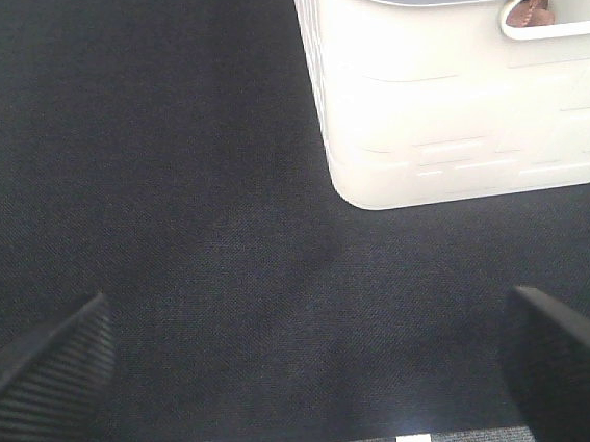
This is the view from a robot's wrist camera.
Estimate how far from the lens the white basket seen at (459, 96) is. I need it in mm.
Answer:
That's 271 millimetres.
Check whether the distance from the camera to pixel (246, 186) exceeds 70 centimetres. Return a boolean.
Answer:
False
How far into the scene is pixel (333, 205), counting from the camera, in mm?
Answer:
It's roughly 394 millimetres from the lens.
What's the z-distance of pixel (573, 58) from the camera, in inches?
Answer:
That's 10.1 inches.
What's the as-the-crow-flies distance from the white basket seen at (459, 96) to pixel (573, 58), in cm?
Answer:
The distance is about 5.6 centimetres.
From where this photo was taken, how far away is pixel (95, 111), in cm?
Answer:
Estimated at 45.1 centimetres.
